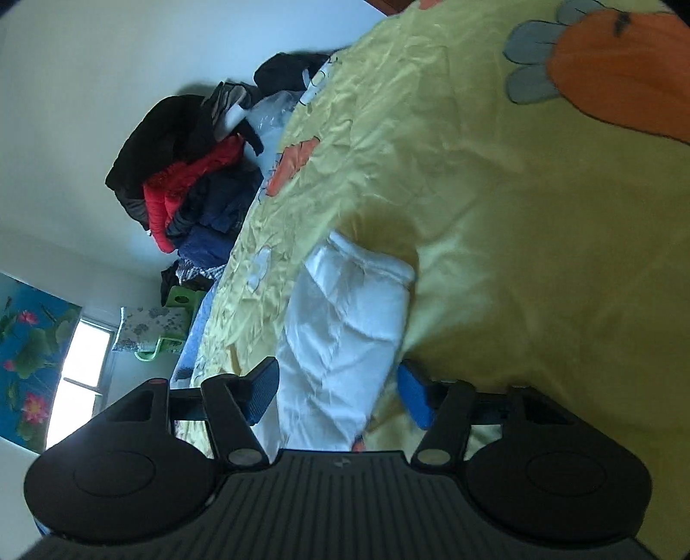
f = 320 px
Input: How much depth separates the surface at [534, 369] from the point at [345, 328]? Roughly is fine.
Output: 8 cm
Input: Quick one: depth of the surface at [365, 120]? Roughly is fine.
Output: 27 cm
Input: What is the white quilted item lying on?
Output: It is lying on the yellowish-green printed fabric.
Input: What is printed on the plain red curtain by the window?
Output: The curtain is blue with flowers, not plain red.
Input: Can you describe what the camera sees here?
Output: The view is tilted and shows a bed or similar surface covered in yellowish-green fabric with cartoon-like prints, with a white quilted item lying on it. A pile of dark and red clothes sits further back against a pale wall, near a bright window and a blue floral curtain. Black gripper jaws are visible at the bottom.
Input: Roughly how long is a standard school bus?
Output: A full-size school bus is usually about 11 to 12 metres long.
